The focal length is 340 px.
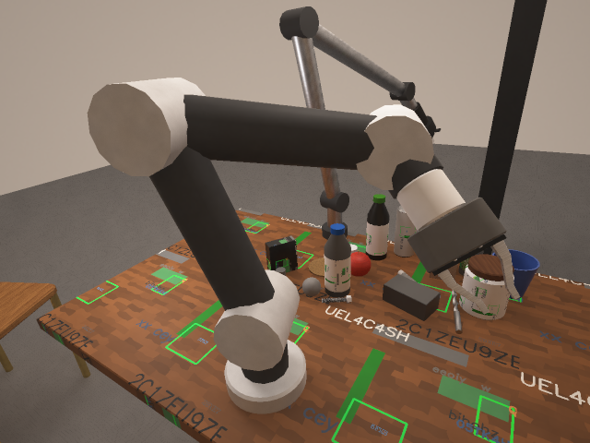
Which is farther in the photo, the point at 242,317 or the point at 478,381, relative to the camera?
the point at 478,381

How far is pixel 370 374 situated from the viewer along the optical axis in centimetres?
58.5

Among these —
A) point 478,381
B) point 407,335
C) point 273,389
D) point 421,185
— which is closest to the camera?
point 421,185

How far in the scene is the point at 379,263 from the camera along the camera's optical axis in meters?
0.895

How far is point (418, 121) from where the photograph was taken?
1.454ft

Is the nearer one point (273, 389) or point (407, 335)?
point (273, 389)

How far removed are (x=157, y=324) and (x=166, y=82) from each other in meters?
0.512

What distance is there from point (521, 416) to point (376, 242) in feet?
1.517

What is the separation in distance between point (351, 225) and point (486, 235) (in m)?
2.263

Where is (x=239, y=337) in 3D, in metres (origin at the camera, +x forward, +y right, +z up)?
(0.480, -0.078, -0.161)

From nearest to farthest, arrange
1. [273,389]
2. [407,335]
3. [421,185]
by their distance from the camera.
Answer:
1. [421,185]
2. [273,389]
3. [407,335]

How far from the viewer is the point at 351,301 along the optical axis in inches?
29.49

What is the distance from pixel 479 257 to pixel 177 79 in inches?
25.10

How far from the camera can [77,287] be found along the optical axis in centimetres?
210.0

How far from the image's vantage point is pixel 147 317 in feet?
2.458

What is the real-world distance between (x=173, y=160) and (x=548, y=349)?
696 millimetres

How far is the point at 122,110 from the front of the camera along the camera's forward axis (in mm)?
372

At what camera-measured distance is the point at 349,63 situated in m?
0.894

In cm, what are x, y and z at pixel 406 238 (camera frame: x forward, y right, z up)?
(88.6, 28.6, -4.4)

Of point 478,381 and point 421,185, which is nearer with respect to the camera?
point 421,185

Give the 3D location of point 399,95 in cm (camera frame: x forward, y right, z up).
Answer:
(114.6, 34.8, 41.8)

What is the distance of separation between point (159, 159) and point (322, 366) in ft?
1.437

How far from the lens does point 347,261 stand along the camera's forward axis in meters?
0.743
